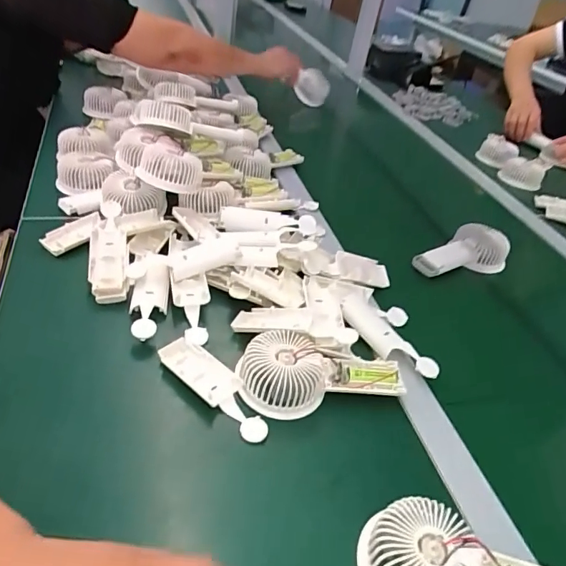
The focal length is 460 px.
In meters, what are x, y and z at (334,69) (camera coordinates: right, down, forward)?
(0.198, -0.823, 1.787)

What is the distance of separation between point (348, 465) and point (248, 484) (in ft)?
0.293

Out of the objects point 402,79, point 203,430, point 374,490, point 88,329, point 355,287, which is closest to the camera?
point 374,490

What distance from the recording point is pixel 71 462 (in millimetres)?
422

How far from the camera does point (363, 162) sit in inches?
49.53

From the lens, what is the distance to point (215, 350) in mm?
493

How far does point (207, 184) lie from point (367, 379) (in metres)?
0.394

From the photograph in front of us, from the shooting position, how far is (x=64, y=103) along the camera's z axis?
1257 millimetres

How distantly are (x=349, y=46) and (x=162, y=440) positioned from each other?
221.6 centimetres

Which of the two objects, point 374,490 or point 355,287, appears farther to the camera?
point 355,287

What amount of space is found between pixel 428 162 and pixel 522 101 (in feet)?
1.249

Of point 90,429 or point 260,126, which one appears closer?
point 90,429

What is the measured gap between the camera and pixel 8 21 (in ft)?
3.102

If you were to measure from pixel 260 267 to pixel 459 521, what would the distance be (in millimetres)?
341

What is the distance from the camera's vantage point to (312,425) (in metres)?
0.429

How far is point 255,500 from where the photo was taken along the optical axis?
1.323ft

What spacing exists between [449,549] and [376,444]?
10.2 cm

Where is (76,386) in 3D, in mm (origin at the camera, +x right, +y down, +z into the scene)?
(-205, 103, 459)

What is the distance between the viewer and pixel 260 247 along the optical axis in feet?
1.909

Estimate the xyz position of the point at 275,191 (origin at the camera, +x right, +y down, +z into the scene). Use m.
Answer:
(-0.013, -0.143, 0.724)

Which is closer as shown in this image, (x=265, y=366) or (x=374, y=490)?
(x=374, y=490)

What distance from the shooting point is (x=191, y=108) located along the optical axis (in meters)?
0.894

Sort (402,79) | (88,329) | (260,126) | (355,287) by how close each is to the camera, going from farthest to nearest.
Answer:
(402,79), (260,126), (355,287), (88,329)
